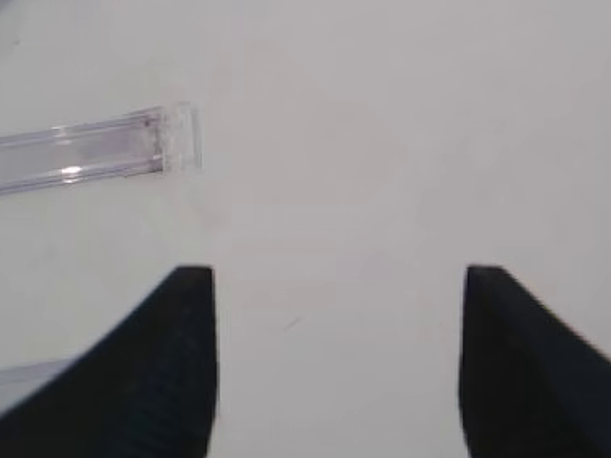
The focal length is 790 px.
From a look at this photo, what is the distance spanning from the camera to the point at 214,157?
0.398m

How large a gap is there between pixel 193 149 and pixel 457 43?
0.509 ft

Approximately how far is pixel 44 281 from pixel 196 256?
0.068 metres

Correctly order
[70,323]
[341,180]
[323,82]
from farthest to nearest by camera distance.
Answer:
[323,82], [341,180], [70,323]

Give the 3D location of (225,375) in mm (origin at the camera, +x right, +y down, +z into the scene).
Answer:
(-33, 60, 338)

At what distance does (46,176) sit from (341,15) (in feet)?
0.596

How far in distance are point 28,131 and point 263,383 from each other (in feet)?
0.611

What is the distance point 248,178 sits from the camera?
0.389 metres

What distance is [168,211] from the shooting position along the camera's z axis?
1.255 ft

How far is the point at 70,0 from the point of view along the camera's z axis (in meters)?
0.465

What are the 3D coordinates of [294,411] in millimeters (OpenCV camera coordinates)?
(-4, 73, 328)

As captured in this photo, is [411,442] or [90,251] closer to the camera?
[411,442]

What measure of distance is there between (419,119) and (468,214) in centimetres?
6.1

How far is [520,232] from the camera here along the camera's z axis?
14.31 inches

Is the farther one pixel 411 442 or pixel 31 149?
pixel 31 149

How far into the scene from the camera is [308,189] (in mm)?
383

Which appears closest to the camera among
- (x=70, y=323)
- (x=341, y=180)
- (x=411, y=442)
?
(x=411, y=442)

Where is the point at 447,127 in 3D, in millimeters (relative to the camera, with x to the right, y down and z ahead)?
(72, -51, 398)

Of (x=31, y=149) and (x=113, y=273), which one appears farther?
(x=31, y=149)

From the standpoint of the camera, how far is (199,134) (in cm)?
40.6

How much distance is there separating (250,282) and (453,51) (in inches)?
6.80

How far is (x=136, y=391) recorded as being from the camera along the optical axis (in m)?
0.084

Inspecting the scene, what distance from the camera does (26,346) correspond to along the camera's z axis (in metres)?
0.351
